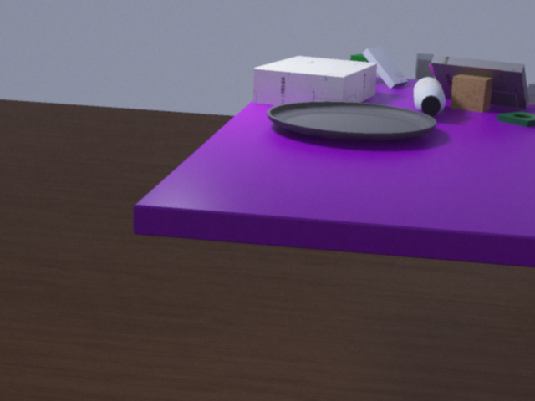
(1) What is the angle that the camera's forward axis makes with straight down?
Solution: 74°
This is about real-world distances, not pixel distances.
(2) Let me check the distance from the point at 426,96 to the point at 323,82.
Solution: 17 centimetres
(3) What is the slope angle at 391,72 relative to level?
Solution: 43°
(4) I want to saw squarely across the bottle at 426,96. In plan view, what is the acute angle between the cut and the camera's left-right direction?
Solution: 8°
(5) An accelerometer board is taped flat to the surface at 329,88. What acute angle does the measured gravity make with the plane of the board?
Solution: 0°
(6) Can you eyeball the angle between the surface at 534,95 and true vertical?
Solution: 0°
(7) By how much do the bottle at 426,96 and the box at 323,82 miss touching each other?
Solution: 8 centimetres
